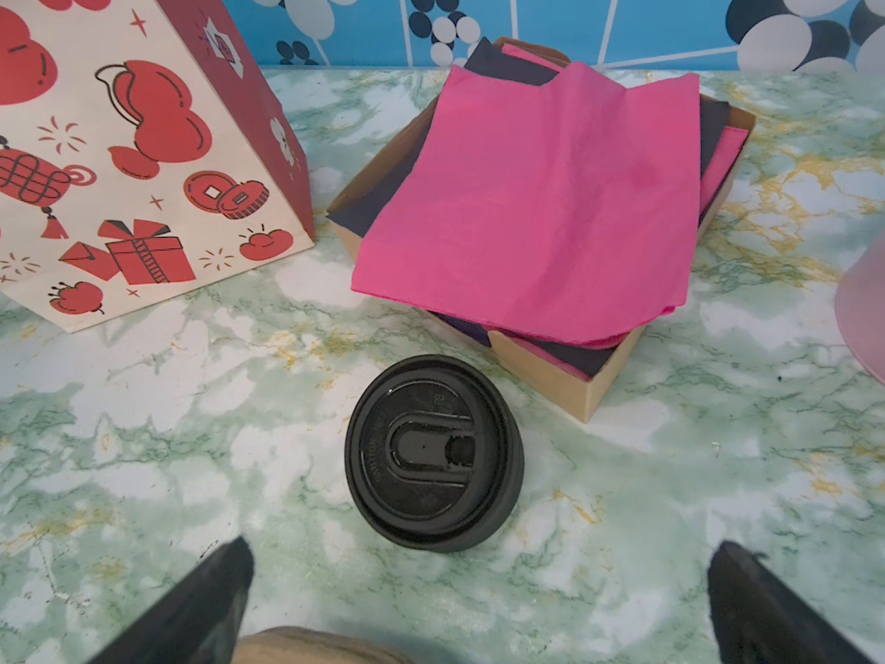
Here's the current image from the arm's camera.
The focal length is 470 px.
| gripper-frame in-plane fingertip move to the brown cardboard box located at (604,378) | 2.7 in to the right; 2.4 in down |
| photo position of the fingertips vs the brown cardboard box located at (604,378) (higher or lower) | lower |
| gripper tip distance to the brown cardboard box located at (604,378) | 6.7 in |
